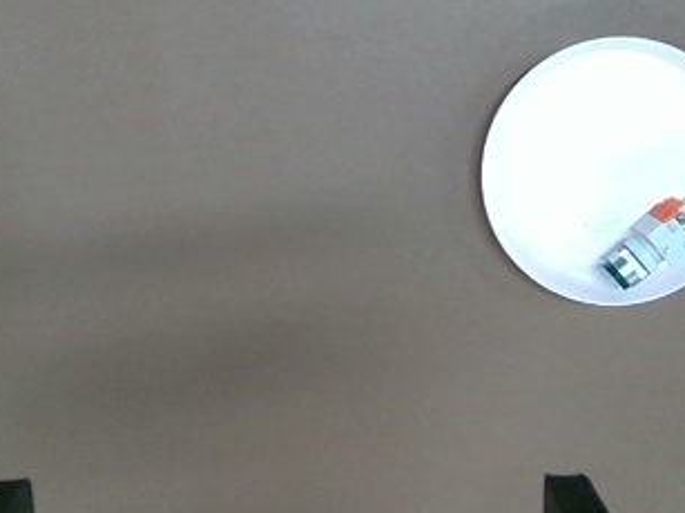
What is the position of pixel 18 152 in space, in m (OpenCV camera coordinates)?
(-0.232, -0.075, 0.615)

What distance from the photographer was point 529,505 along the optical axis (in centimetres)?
65.3

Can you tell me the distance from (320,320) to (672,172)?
26.8 centimetres

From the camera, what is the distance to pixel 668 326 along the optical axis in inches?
24.45

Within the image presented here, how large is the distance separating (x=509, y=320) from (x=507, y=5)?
0.222 m

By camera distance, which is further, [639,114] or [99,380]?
[99,380]

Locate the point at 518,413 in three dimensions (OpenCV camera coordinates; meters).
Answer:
(0.128, 0.113, 0.638)

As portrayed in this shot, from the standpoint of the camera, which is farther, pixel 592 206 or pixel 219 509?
pixel 219 509

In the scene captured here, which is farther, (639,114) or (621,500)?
(621,500)

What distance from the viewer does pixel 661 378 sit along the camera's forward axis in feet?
2.063

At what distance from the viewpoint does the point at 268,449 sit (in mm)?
652

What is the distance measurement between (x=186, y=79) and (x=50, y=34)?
101 millimetres

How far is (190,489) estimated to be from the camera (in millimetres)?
660

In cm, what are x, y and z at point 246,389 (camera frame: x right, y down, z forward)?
(-7.0, 9.6, 64.3)

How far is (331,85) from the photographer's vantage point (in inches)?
23.47

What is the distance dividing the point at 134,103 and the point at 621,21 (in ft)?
1.126

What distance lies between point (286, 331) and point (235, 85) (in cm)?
18.0

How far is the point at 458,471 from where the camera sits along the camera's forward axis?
2.129ft

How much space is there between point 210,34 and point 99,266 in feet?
0.610

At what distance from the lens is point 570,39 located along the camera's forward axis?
58.3 cm

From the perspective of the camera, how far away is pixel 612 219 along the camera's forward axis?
601 mm
